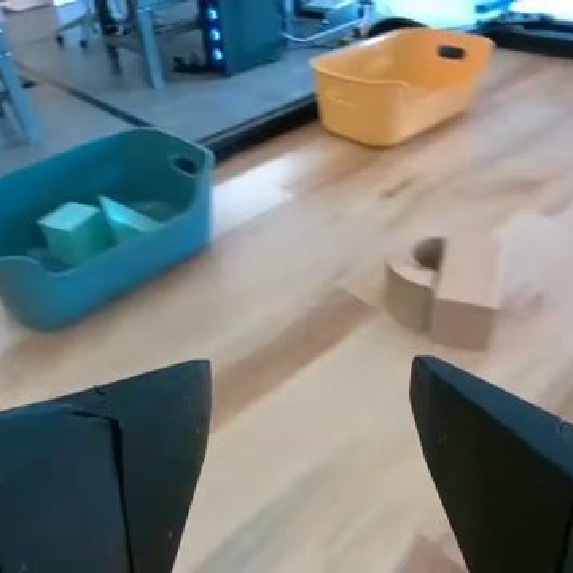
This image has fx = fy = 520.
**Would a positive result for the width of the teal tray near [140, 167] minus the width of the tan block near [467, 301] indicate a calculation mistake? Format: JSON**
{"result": "no"}

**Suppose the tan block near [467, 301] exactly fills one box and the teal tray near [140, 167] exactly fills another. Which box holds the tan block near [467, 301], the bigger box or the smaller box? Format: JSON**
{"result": "the smaller box"}

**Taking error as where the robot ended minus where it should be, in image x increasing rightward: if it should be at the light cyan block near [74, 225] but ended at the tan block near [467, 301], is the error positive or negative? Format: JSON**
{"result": "positive"}

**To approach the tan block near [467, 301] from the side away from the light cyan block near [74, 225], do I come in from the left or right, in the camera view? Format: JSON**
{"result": "right"}

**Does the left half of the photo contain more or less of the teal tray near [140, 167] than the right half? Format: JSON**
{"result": "more"}

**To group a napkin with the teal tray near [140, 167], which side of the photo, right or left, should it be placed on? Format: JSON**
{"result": "left"}

